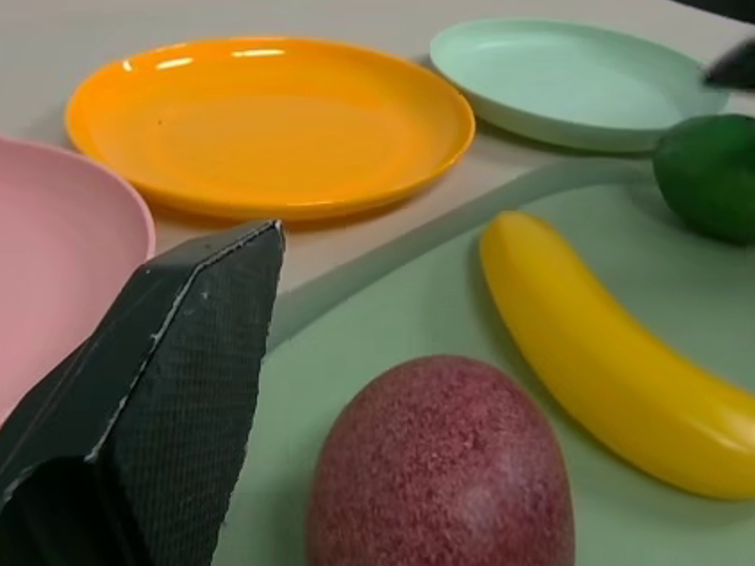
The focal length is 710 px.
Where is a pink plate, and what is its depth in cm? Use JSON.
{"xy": [18, 240], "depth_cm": 25.7}
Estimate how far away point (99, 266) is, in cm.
24.3
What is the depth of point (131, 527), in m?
0.060
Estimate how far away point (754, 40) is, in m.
0.339
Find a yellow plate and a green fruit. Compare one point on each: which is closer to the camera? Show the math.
Yellow plate: pixel (252, 125), depth ≈ 36.9 cm
Green fruit: pixel (729, 174), depth ≈ 29.2 cm
Comparison: 29.2 < 36.9
Closer: green fruit
